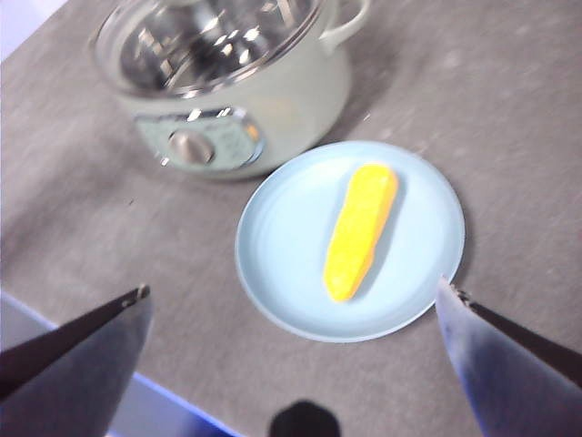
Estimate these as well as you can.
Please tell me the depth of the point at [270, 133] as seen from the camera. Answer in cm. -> ~38.4 centimetres
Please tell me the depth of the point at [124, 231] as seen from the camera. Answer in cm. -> ~45.7 centimetres
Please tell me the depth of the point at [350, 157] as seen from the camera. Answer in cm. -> ~41.5 centimetres
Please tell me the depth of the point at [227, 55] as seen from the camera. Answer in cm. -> ~51.3 centimetres
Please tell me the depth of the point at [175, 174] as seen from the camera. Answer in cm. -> ~48.7 centimetres
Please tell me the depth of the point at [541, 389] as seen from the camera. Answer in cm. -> ~8.3 centimetres
